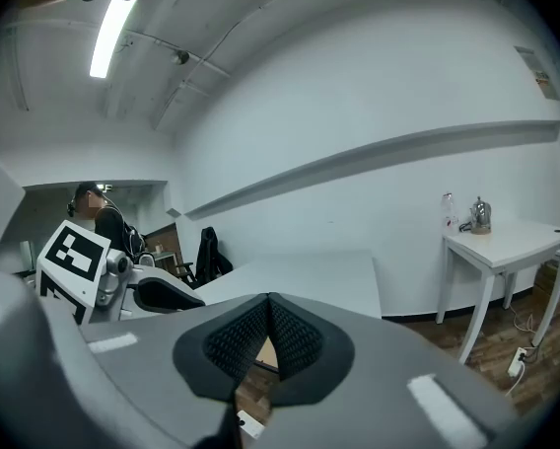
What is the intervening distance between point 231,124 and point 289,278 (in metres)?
1.665

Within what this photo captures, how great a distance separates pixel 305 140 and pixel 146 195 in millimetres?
4843

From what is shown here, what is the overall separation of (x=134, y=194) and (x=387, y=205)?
21.435ft

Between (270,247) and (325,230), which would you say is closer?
(325,230)

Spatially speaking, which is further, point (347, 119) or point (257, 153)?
point (257, 153)

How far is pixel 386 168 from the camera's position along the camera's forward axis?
929 mm

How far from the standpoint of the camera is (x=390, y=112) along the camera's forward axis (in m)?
0.732

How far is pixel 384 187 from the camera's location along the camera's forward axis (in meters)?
0.961

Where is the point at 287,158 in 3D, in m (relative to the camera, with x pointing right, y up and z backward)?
(0.064, 0.545, -1.165)

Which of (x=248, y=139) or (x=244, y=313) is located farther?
(x=248, y=139)

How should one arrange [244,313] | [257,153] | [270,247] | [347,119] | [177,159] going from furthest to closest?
[177,159] → [270,247] → [257,153] → [347,119] → [244,313]

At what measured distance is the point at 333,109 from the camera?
920 millimetres

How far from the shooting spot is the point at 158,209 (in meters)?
2.968

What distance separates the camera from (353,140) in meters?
0.895

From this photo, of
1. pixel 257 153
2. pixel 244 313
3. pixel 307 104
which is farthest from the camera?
pixel 257 153

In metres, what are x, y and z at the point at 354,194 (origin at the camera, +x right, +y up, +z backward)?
(0.577, 0.227, -1.079)

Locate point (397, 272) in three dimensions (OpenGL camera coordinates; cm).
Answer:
(92.1, -37.7, -97.2)

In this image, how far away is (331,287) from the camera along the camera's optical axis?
2.064ft

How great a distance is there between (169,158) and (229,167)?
1561 mm

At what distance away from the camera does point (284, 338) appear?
82mm

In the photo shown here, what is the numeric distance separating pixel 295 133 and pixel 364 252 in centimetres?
106.1

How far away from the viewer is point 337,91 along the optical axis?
0.876 m

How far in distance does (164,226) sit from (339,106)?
3.804 metres
